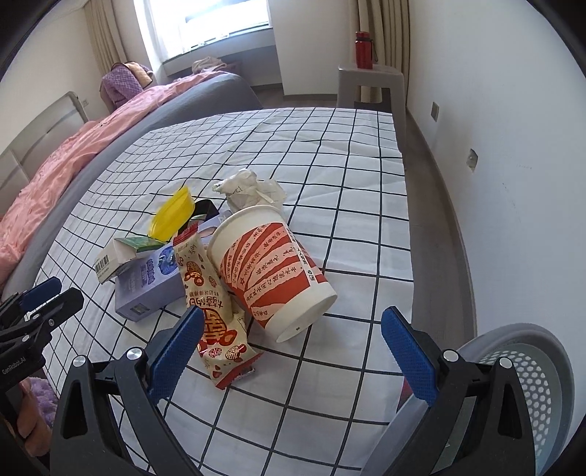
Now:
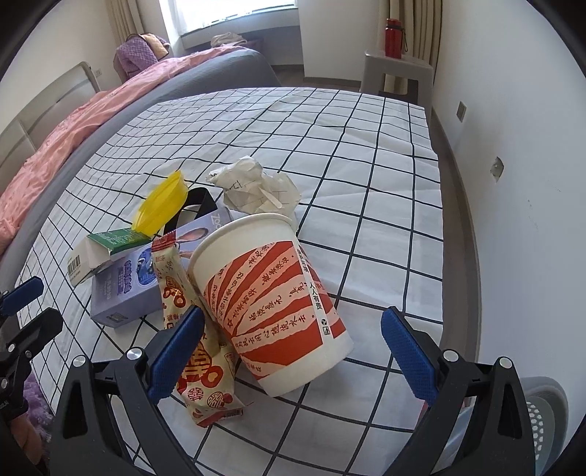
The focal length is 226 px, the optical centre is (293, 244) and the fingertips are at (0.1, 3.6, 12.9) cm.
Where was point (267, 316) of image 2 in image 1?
[269, 269]
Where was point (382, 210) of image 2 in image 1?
[354, 203]
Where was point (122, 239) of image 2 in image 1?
[142, 242]
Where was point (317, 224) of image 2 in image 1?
[302, 218]
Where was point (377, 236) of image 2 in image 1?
[351, 222]
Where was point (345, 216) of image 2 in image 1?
[325, 211]
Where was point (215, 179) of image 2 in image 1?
[220, 188]
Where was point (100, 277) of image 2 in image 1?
[124, 276]
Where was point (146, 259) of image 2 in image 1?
[166, 255]
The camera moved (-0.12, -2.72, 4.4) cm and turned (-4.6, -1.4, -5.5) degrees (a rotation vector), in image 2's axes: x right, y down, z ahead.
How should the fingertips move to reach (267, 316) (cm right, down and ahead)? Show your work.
Match in image 1: (269, 269)
Lens distortion: small
With the camera's turn undone = (269, 269) rotated by (4.6, 1.4, 5.5) degrees = (273, 249)
Shift in y = 249 − 316 = -67 px
Pixels from centre = 249 − 244 = 5 px
Depth = (focal length × move down − pixels from centre × move ahead) ÷ shift = (226 × (-2.72) − 5 × 4.4) ÷ (-67) = (-614.72 − 22) ÷ (-67) = -636.72 ÷ (-67) = 9.5 cm
Right of the camera = (x − centre x) × depth ÷ focal length = (267 − 293) × 9.5 ÷ 226 = -1.1 cm
Down from the camera = (y − centre y) × depth ÷ focal length = (316 − 244) × 9.5 ÷ 226 = 3.0 cm
Offset = (right, down, depth) − fingertips = (-1.1, 3.0, 9.5) − (0.1, 3.6, 12.9) = (-1.2, -0.6, -3.4) cm
If I closed now, would that point be between the fingertips? maybe
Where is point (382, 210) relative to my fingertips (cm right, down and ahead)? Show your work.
Match in image 1: (354, 203)
Lens distortion: small
With the camera's turn undone = (354, 203) rotated by (4.6, 1.4, 5.5) degrees = (366, 190)
Shift in y = 190 − 210 = -20 px
Pixels from centre = 190 − 244 = -54 px
Depth = (focal length × move down − pixels from centre × move ahead) ÷ shift = (226 × (-2.72) − (-54) × 4.4) ÷ (-20) = (-614.72 − (-237.6)) ÷ (-20) = -377.12 ÷ (-20) = 18.9 cm
Right of the camera ≈ 7.9 cm
Down from the camera ≈ -3.0 cm
Offset = (right, down, depth) − fingertips = (7.9, -3.0, 18.9) − (0.1, 3.6, 12.9) = (7.8, -6.6, 6.0) cm
If I closed now, would that point be between the fingertips? no
